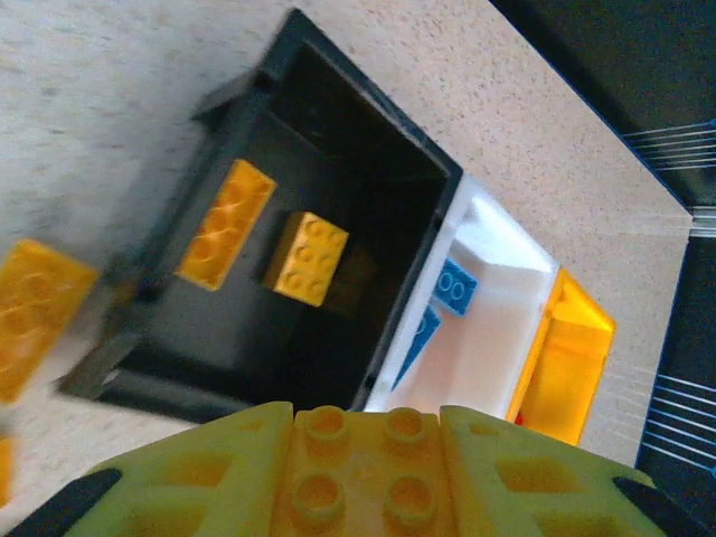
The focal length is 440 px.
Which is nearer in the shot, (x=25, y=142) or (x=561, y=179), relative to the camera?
(x=25, y=142)

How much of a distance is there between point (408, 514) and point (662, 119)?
55.9 centimetres

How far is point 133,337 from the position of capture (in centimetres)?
15.0

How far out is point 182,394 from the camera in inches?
7.76

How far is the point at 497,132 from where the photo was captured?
1.218ft

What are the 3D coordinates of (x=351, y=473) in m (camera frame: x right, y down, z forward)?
(-0.001, 0.036, 0.075)

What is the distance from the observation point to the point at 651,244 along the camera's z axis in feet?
1.95

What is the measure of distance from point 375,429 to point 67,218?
187 mm

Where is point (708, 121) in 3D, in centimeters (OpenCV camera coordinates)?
(37.2, -15.5, 45.7)

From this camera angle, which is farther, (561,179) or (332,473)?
(561,179)

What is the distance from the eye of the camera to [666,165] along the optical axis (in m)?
0.57

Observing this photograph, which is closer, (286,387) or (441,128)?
(286,387)

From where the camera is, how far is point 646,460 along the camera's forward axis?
0.68 m

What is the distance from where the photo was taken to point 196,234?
158 millimetres

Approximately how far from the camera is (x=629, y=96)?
45.1 centimetres

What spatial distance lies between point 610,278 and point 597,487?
0.55 meters

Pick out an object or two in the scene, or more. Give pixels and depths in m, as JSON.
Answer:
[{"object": "yellow brick", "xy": [364, 476], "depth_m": 0.075}, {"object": "black bin", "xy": [214, 337], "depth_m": 0.244}]

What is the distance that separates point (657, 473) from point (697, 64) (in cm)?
59.0
